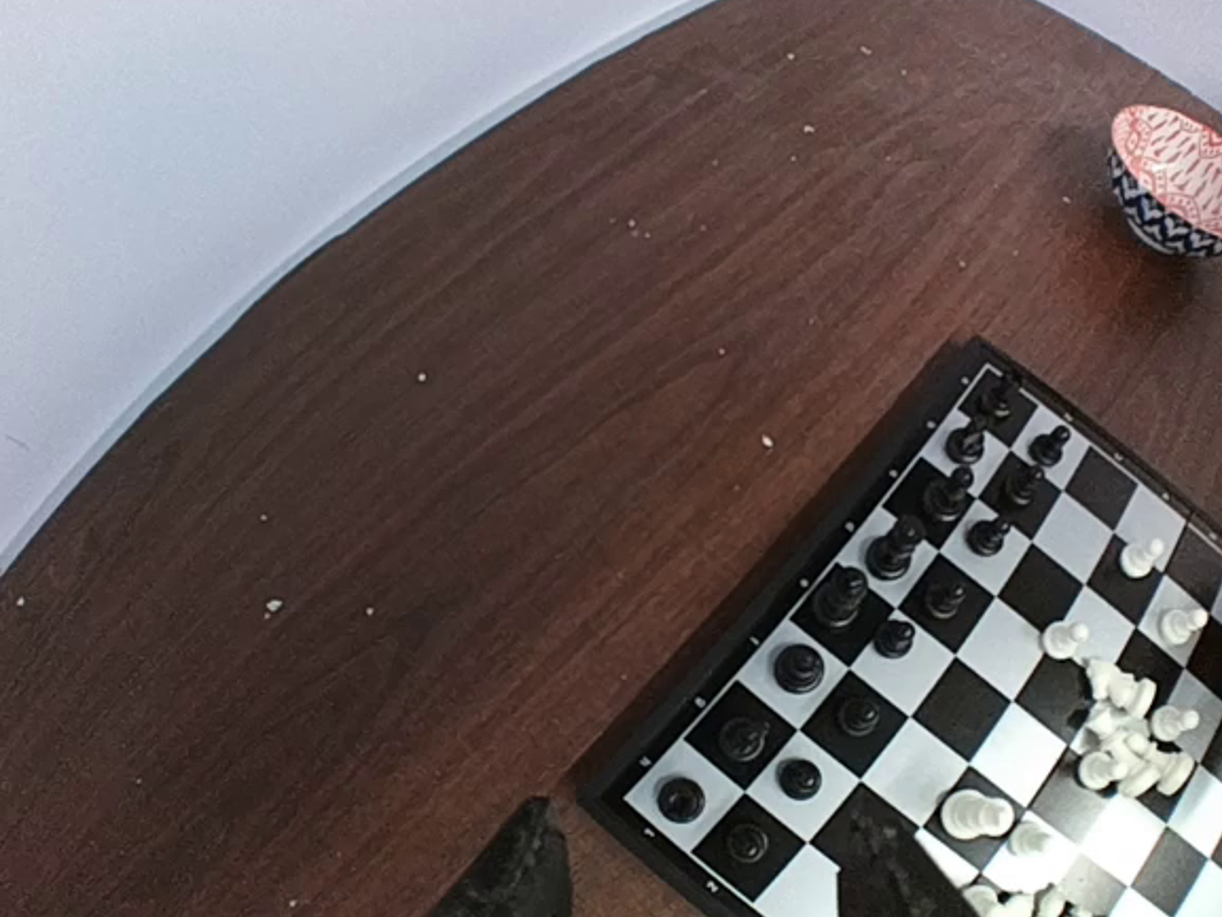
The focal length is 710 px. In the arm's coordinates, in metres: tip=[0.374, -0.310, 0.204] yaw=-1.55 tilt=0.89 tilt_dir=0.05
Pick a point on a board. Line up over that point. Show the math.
Board: pixel (981, 712)
Going straight down, the gripper lands at: (721, 809)
Error right in the image ≈ 0.105 m
Error up in the image ≈ 0.034 m
Image right, in the arm's axes = (cos(yaw), sin(yaw)) = (cos(-1.55), sin(-1.55)) = (0.021, -1.000)
Image up, in the arm's axes = (-sin(yaw), cos(yaw)) = (1.000, 0.021)
Move = error right · image right + error up · image up = 0.105 · (0.021, -1.000) + 0.034 · (1.000, 0.021) = (0.036, -0.104) m
Goal = tip + move = (0.374, -0.310) + (0.036, -0.104) = (0.410, -0.414) m
Length of the move = √(0.036² + (-0.104)²) = 0.110 m
Lined up to begin with (within 0.02 m)? 0.110 ≥ 0.02, so no
